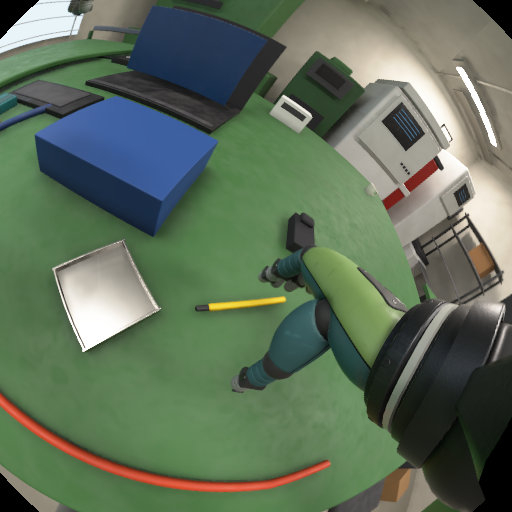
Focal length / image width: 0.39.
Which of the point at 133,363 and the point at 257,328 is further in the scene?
the point at 257,328

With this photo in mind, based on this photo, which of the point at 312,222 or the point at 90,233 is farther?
the point at 312,222

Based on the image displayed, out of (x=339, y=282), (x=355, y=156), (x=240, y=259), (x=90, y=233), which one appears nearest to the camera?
(x=339, y=282)

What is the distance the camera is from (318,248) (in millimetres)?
130

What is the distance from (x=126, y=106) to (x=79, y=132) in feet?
0.46

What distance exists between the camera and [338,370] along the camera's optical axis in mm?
330

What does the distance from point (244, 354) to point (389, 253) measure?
0.93m

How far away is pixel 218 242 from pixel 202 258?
4.6 centimetres

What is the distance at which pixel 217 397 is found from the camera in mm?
208

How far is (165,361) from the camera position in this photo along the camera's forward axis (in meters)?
0.20

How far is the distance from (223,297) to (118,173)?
0.740ft

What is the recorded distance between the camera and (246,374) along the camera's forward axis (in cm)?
12.8

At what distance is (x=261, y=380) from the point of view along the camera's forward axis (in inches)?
4.58

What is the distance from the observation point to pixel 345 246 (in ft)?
1.94

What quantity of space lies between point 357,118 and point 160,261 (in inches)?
102.56

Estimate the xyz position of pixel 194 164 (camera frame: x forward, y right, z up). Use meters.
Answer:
(0.280, -0.095, 0.141)

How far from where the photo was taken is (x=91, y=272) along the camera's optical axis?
0.19 metres

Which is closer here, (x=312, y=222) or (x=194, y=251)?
(x=194, y=251)

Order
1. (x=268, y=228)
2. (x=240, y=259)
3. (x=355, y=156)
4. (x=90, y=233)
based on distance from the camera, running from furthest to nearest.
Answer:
(x=355, y=156) → (x=268, y=228) → (x=240, y=259) → (x=90, y=233)

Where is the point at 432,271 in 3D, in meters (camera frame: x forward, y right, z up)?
(2.831, 3.391, -0.298)

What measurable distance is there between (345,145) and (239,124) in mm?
1891

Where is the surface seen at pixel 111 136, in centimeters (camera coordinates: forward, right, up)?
(21.6, -22.2, 18.4)

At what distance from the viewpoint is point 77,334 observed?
0.480 ft
